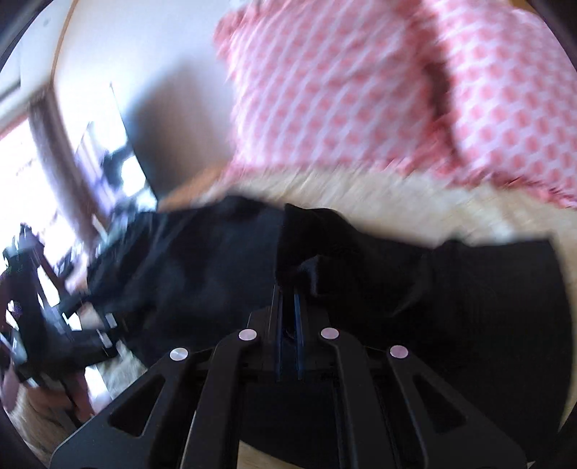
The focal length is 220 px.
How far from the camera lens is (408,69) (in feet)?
0.835

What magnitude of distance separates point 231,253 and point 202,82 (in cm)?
61.3

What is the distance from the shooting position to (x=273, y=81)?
1.200 feet

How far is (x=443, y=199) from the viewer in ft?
0.782

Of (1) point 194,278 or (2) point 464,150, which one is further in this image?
(2) point 464,150

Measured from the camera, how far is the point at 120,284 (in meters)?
0.260

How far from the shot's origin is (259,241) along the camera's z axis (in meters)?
0.256

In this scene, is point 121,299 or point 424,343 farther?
point 121,299

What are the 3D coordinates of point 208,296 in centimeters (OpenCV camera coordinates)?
(-8.2, 6.4, 21.5)

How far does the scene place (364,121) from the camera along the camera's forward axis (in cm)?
32.1

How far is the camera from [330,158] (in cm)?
38.4

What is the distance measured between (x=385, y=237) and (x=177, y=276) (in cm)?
24.5

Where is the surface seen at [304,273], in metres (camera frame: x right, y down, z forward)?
(0.008, 0.019, 0.111)

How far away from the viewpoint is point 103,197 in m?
1.938

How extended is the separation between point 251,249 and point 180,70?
722mm

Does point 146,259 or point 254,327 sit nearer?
point 254,327

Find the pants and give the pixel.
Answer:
[307, 249]

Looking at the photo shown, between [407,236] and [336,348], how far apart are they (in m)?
0.186
